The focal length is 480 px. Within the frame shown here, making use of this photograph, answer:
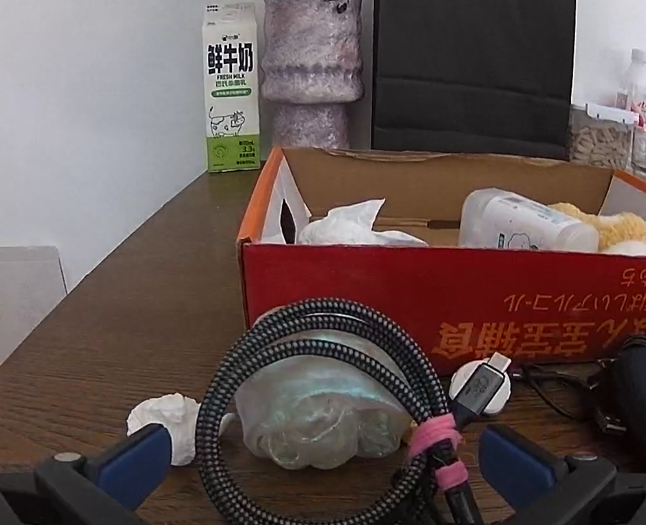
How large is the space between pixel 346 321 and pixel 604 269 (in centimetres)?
12.9

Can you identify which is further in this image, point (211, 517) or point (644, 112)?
point (644, 112)

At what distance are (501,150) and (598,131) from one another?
14.6 cm

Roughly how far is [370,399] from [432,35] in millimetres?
520

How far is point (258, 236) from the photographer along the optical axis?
0.22 meters

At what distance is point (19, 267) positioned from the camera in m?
0.85

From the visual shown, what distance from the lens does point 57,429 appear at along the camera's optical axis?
19.3cm

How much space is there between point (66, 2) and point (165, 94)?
258 millimetres

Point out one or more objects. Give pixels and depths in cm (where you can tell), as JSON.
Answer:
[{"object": "coiled braided cable", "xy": [324, 426]}, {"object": "red cardboard box", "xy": [511, 290], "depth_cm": 20.6}, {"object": "white bottle", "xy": [518, 222], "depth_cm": 26.9}, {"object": "tissue ball", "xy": [165, 416]}, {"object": "milk carton", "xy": [231, 90], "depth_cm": 60.0}, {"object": "black paper bag", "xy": [473, 51], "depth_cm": 54.3}]

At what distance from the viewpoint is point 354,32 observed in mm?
560

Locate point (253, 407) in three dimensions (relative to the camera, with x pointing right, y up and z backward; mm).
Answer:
(-25, -50, -162)

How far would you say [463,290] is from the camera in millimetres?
205

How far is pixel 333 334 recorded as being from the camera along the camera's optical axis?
174 millimetres

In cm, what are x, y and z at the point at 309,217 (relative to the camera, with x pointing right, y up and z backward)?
(-1.2, 4.0, -42.6)

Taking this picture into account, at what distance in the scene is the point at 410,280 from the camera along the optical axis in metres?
0.20

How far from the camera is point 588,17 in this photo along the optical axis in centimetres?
58.8

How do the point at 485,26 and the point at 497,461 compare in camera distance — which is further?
the point at 485,26

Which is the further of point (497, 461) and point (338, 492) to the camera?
point (338, 492)
